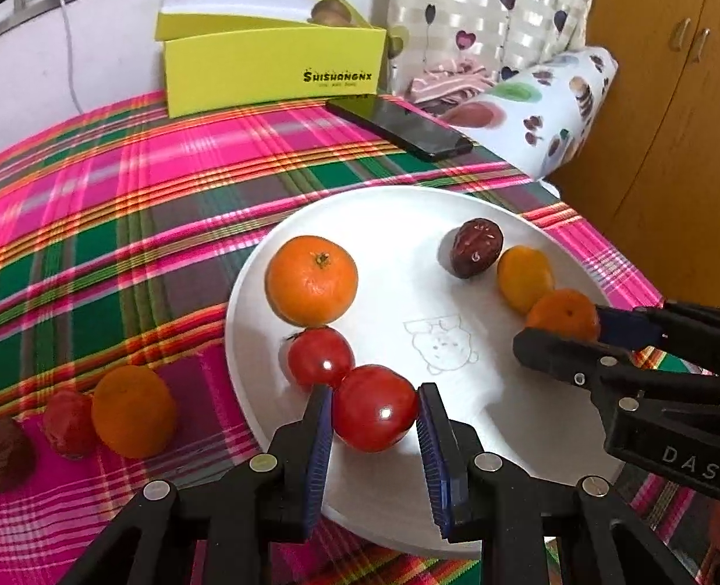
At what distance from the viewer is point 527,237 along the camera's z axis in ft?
0.657

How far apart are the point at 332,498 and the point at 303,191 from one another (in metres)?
0.202

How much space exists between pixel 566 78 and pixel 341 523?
0.745 m

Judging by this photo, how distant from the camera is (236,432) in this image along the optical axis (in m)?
0.130

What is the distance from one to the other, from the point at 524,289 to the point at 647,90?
2.851 feet

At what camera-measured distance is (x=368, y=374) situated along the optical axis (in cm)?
11.5

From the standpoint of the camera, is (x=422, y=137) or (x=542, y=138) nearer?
(x=422, y=137)

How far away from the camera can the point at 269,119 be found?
13.26 inches

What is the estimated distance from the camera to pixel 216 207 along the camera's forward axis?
224 mm

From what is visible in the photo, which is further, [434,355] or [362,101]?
[362,101]

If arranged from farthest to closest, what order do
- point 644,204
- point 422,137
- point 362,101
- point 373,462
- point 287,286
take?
point 644,204 > point 362,101 > point 422,137 > point 287,286 > point 373,462

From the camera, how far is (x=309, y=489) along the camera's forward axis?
73 mm

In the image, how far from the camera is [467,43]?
60.8cm

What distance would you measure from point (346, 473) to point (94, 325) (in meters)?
0.148

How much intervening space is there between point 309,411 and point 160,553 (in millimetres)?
61

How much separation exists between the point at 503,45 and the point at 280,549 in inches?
35.41

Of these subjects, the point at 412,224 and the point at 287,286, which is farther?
the point at 412,224

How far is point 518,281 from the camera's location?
172 mm

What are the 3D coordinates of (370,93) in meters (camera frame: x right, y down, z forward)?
(0.012, -0.268, 0.430)

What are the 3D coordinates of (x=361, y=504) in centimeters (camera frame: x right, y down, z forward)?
(0.0, 7.0, 10.4)

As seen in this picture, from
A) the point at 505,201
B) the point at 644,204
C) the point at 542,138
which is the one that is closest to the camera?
the point at 505,201

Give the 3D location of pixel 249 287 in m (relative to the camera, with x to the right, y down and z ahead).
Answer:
(-0.047, -0.002, 0.146)

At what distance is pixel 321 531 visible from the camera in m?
0.108
